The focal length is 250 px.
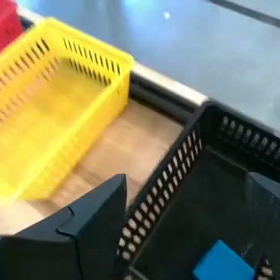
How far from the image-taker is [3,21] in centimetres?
26.9

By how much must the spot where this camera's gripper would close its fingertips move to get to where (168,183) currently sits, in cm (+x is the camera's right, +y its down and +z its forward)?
(0.2, 1.6, 9.0)

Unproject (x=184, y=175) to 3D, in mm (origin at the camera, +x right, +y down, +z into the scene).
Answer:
(40, 31, 218)

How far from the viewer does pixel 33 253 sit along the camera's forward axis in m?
0.05

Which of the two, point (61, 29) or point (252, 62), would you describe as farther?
point (252, 62)

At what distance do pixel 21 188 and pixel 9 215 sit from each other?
0.07 meters

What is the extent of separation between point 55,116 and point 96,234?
21.8 cm

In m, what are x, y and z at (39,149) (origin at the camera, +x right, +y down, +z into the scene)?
(-0.098, 0.010, 0.257)

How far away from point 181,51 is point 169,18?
0.28 meters

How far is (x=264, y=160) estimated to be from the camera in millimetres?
199

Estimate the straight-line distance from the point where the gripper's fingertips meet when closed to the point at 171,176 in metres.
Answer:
0.09

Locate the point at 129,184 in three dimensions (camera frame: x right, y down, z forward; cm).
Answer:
(-0.9, 4.1, 23.1)

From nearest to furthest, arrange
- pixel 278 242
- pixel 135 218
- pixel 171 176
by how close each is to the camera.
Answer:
1. pixel 278 242
2. pixel 135 218
3. pixel 171 176

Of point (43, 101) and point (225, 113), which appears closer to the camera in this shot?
point (225, 113)

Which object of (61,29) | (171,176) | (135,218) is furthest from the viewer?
(61,29)

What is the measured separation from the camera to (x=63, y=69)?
0.29 metres

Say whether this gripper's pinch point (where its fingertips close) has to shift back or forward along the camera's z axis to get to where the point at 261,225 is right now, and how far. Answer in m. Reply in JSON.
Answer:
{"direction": "back", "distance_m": 0.021}

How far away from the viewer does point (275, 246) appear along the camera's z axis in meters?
0.08

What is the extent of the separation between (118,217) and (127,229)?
90 millimetres

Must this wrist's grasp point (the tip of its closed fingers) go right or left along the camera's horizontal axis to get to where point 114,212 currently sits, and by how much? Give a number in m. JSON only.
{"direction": "left", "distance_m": 0.030}

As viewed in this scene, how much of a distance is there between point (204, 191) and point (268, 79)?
123.9 cm

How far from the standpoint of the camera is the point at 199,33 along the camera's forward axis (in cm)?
142.8

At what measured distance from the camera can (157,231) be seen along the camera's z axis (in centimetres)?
20.8

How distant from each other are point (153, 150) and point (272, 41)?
1.44 metres

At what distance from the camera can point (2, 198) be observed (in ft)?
0.58

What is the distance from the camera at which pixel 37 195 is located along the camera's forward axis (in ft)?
0.70
